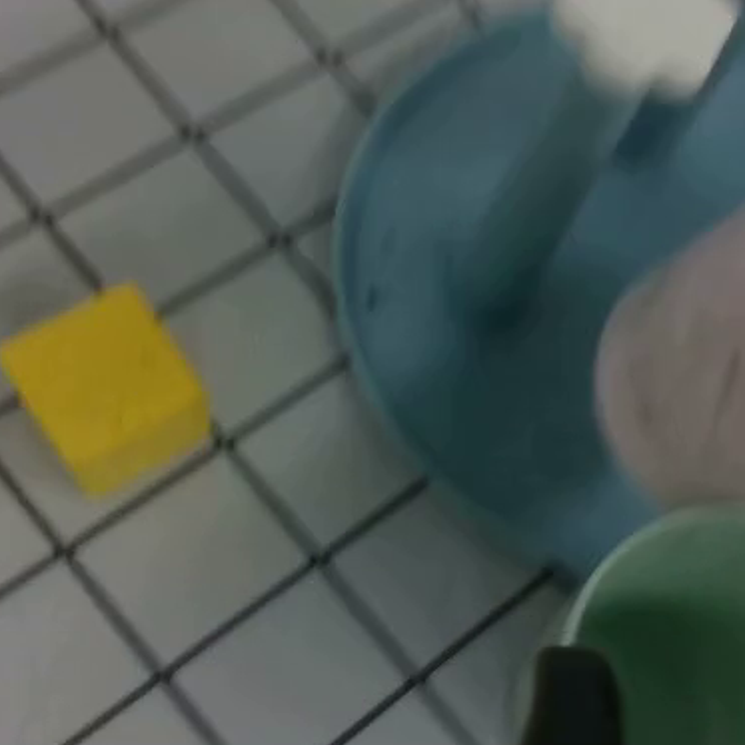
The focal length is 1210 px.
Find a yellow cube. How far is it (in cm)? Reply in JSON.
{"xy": [108, 388], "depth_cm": 31.2}
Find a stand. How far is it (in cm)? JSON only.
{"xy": [438, 346], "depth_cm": 37.1}
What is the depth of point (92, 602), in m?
0.328
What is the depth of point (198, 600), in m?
0.333
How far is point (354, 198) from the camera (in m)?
0.377
